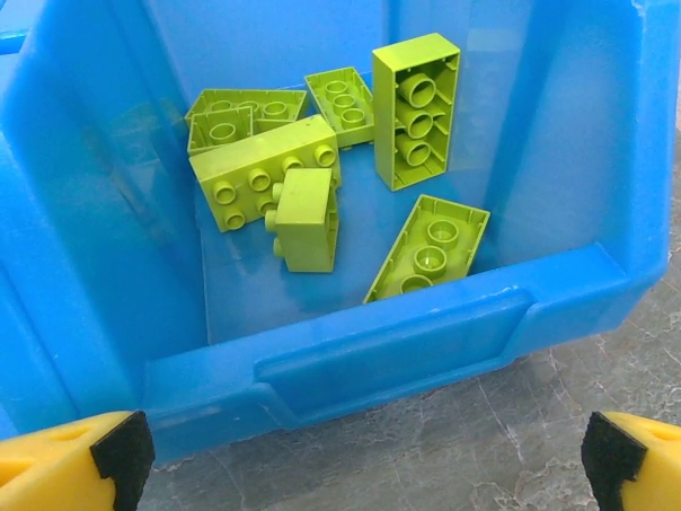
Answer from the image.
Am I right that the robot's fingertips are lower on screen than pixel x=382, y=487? No.
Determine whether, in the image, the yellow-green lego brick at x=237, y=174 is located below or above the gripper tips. The yellow-green lego brick at x=237, y=174 appears above the gripper tips in the image.
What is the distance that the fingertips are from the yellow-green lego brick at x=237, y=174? I'd put it at 13.4 centimeters.
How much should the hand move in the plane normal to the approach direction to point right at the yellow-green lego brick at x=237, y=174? It's 5.5 centimeters to the left and 2.6 centimeters up in the gripper's frame.
